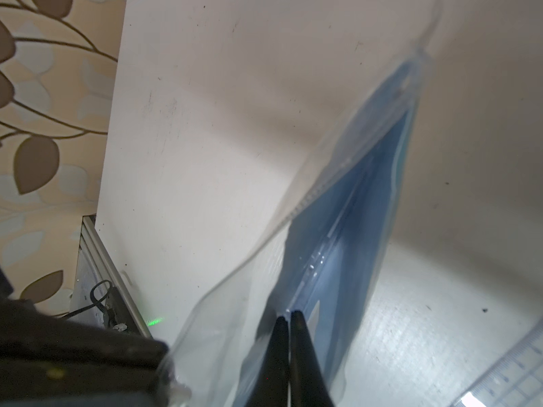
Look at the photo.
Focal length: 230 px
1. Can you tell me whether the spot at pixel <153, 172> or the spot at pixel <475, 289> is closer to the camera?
The spot at pixel <475, 289>
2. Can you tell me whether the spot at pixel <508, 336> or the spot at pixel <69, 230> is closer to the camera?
The spot at pixel <508, 336>
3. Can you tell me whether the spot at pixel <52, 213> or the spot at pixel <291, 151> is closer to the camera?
The spot at pixel <291, 151>
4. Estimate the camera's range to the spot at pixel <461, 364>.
11.4 cm
